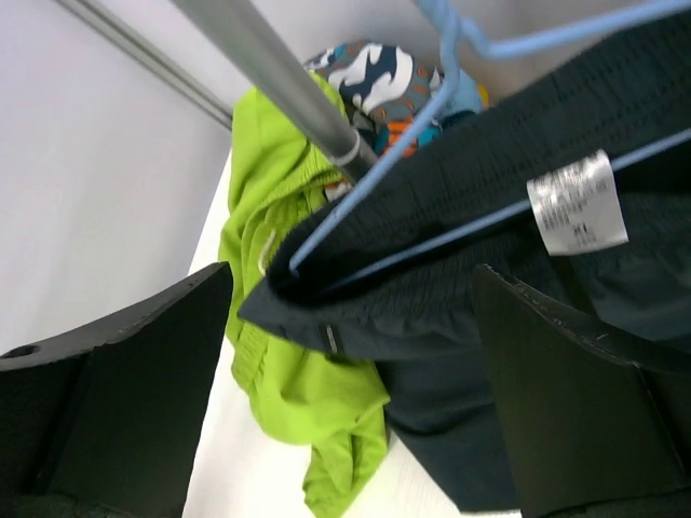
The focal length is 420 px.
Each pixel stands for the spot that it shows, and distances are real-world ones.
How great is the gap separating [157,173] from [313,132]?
2.088ft

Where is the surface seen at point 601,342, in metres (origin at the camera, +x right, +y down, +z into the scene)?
(0.049, 0.019, 0.081)

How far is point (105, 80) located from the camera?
25.03 inches

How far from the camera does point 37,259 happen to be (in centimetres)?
58.2

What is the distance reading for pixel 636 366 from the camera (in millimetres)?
66

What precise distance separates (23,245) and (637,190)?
0.701 meters

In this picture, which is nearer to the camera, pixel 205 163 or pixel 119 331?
pixel 119 331

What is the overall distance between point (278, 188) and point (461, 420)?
0.304 meters

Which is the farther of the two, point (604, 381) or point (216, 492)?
point (216, 492)

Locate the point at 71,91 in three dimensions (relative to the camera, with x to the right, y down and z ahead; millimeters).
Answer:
(-411, -226, 600)

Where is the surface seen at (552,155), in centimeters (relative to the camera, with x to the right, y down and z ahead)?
(8.7, -4.0, 18.2)

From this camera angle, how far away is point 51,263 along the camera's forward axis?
598 mm

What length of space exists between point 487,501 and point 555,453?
409 millimetres

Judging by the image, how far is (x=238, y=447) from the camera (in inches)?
24.09

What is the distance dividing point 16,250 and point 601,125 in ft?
2.263

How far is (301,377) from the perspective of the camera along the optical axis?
41.3 centimetres

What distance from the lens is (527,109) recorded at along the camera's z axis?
178 millimetres

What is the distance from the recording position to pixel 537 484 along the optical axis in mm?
103

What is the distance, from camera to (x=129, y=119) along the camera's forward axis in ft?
2.212

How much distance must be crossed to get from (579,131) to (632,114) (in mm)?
19

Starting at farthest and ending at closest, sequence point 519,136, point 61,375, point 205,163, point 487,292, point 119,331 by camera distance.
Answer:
point 205,163
point 519,136
point 487,292
point 119,331
point 61,375

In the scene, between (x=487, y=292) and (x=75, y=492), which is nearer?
(x=75, y=492)

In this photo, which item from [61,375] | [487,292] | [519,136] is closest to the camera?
[61,375]
